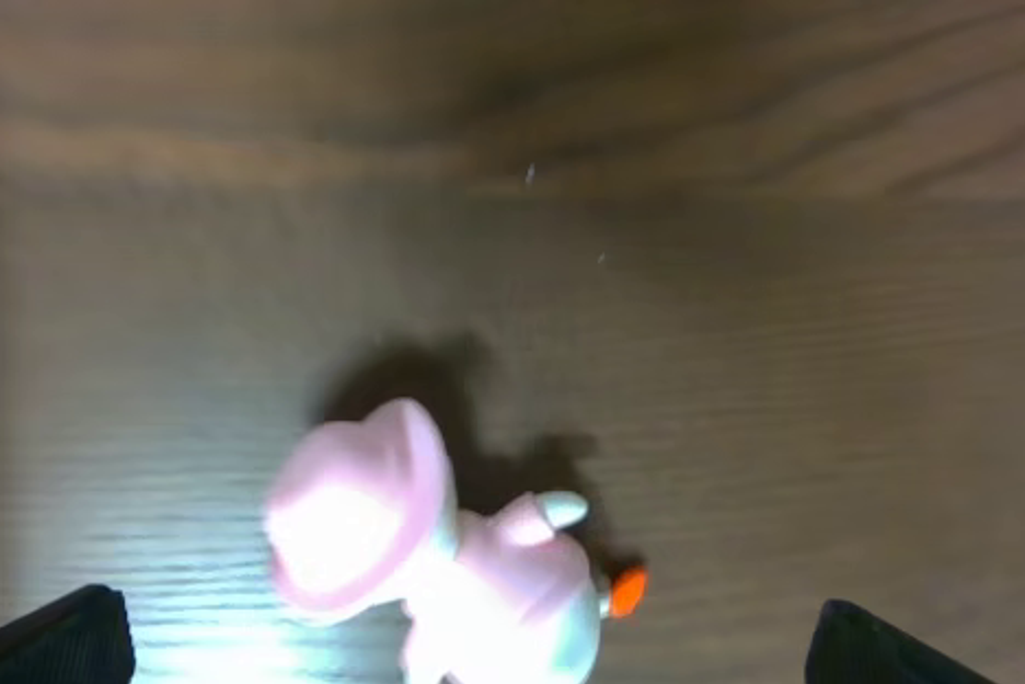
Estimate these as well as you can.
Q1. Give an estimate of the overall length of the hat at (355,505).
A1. about 6.3 cm

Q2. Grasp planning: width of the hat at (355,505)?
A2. about 4.3 cm

